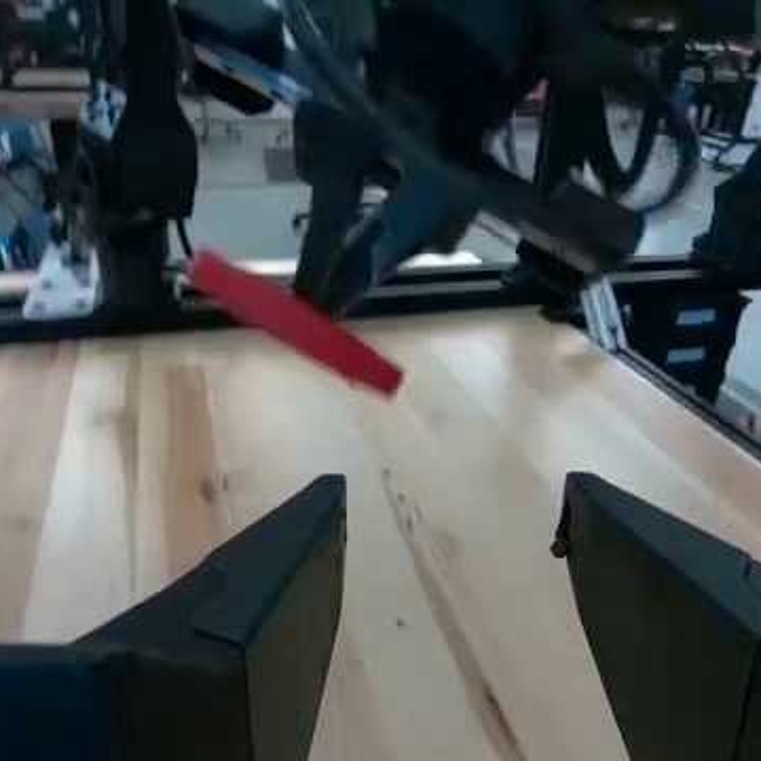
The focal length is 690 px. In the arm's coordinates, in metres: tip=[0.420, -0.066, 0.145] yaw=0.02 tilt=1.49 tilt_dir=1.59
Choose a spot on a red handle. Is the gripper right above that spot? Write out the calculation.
Red handle: pixel (294, 324)
Going straight down, the gripper lands: below the picture
Gap right in the picture ≈ -0.044 m
Gap up in the picture ≈ 0.110 m
Picture right, in the arm's axes = (cos(yaw), sin(yaw)) = (cos(0.02), sin(0.02)) = (1.000, 0.020)
Picture up, in the arm's axes = (-sin(yaw), cos(yaw)) = (-0.020, 1.000)
Move = gap right · picture right + gap up · picture up = -0.044 · (1.000, 0.020) + 0.110 · (-0.020, 1.000) = (-0.046, 0.109) m
Goal = tip + move = (0.420, -0.066) + (-0.046, 0.109) = (0.374, 0.043) m
Length of the move = √((-0.046)² + 0.109²) = 0.118 m
Lined up (within 0.02 m)? 0.118 ≥ 0.02, so no
